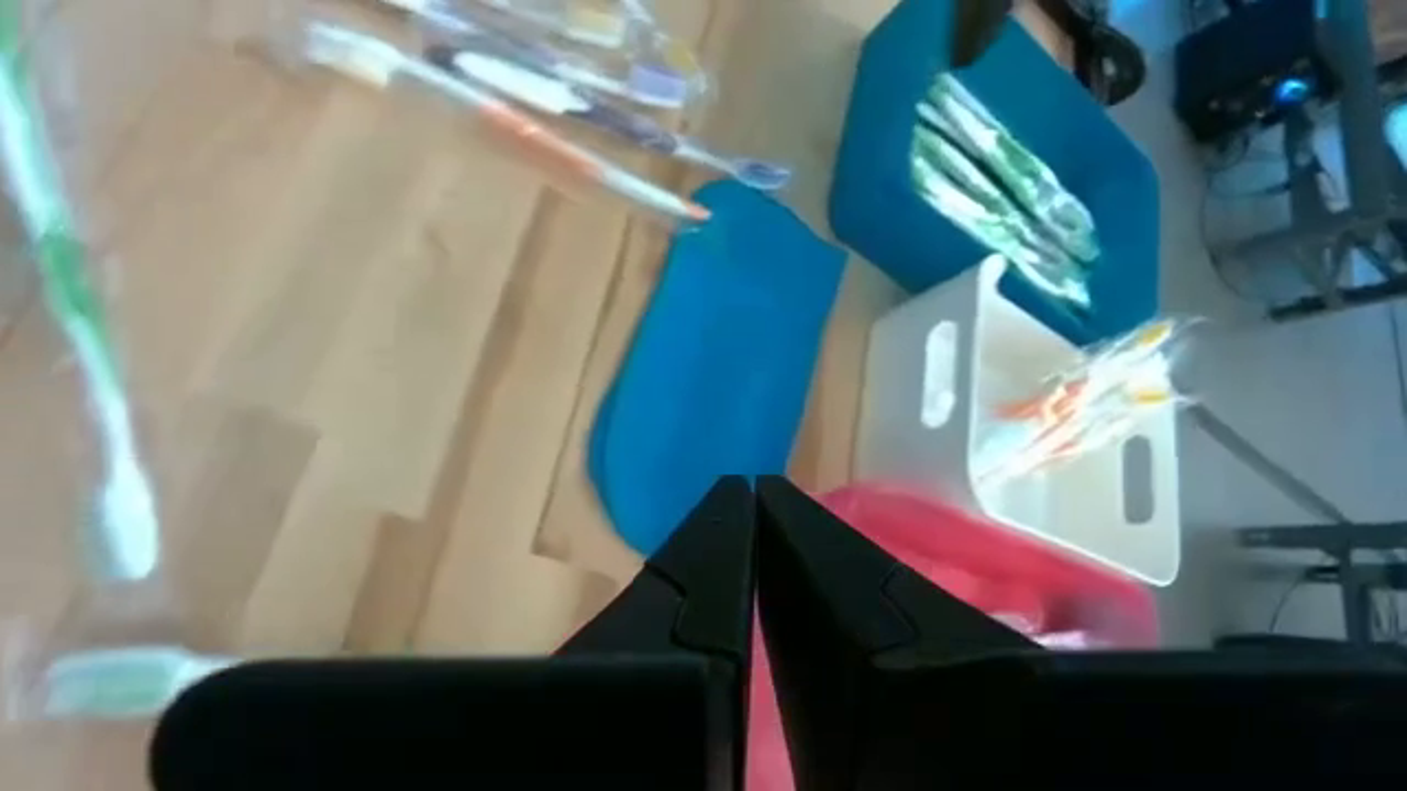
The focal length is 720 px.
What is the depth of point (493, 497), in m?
0.281
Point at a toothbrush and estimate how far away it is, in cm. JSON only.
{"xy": [535, 88], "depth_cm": 31.6}
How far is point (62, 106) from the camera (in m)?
0.227
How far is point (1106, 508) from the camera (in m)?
0.447
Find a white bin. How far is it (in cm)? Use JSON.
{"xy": [964, 354], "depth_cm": 34.3}
